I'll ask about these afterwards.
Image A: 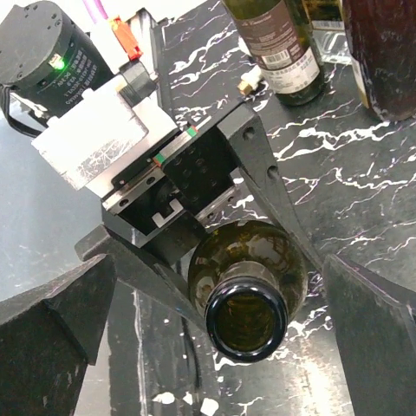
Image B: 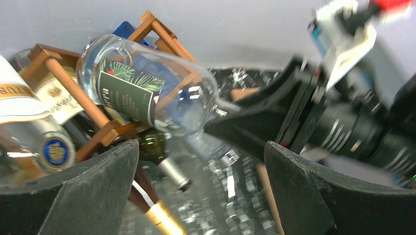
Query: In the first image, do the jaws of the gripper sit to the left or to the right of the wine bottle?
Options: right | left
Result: left
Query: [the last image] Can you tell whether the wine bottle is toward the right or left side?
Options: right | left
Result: left
